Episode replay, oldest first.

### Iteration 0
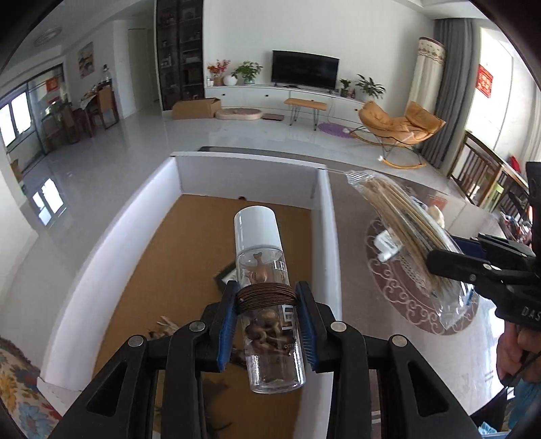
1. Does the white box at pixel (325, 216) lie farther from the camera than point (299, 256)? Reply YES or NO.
NO
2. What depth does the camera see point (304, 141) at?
1976 millimetres
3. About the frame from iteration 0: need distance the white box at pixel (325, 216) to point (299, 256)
114 millimetres
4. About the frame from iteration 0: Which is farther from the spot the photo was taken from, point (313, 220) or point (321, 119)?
point (321, 119)

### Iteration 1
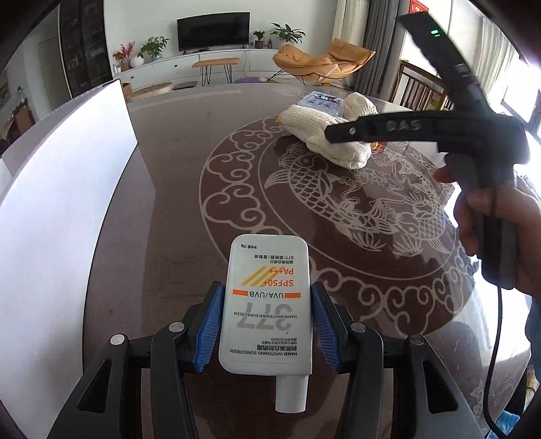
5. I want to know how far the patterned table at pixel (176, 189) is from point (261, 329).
145 millimetres
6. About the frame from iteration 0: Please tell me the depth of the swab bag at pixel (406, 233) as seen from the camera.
123 millimetres
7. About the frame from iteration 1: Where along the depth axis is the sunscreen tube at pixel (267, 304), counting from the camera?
106 millimetres
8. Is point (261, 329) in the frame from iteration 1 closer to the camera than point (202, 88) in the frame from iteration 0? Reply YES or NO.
YES
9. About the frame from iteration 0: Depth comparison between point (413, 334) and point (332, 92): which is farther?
point (332, 92)
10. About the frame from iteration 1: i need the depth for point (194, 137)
232 millimetres
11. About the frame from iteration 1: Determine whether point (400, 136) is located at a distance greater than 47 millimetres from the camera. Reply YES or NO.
YES
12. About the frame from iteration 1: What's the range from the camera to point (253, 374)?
85 millimetres
